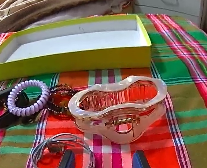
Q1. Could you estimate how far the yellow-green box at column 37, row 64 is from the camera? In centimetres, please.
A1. 23.4 centimetres.

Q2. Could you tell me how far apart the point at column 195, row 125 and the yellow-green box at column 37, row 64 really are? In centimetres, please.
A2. I get 21.6 centimetres.

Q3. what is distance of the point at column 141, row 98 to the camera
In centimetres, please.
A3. Maybe 16.9 centimetres.

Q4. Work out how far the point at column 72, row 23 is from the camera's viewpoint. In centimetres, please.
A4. About 34.4 centimetres.

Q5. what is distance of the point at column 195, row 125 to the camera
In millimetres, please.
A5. The point at column 195, row 125 sits about 154 millimetres away.

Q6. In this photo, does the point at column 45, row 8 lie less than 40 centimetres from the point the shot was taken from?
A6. no

